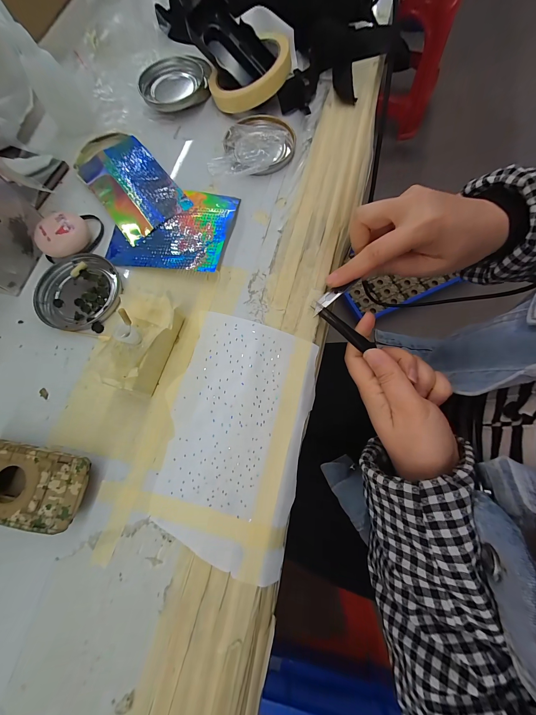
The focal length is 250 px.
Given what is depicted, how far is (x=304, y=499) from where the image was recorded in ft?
1.065

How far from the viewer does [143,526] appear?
0.623 ft

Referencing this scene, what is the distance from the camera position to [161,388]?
21.7cm

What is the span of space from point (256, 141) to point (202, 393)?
0.287 metres

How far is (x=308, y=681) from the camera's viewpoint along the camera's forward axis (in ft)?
1.073

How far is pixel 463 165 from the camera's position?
1465mm

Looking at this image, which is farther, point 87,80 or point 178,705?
point 87,80

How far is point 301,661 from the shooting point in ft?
1.136

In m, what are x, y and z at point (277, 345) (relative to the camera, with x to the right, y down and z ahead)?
(0.009, -0.011, 0.224)

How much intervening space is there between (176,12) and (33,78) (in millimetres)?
254

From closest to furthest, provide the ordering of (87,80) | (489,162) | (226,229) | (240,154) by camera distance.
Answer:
(226,229), (240,154), (87,80), (489,162)

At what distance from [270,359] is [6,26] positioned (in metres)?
0.396

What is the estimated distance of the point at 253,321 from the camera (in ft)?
0.760

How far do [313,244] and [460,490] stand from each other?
0.230 metres

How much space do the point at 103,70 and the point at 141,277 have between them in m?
0.331

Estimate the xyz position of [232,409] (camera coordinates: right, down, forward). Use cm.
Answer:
(-3.0, 4.3, 21.1)

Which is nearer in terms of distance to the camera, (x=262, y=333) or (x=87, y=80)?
(x=262, y=333)

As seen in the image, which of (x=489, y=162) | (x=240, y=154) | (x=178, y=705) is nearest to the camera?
(x=178, y=705)

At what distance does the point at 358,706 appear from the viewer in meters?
0.307

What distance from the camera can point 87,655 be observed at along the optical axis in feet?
0.556

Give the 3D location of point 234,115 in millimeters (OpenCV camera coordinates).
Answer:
(-40, -289, 300)

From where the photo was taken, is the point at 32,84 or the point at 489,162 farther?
the point at 489,162

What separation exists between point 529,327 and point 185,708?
346 mm
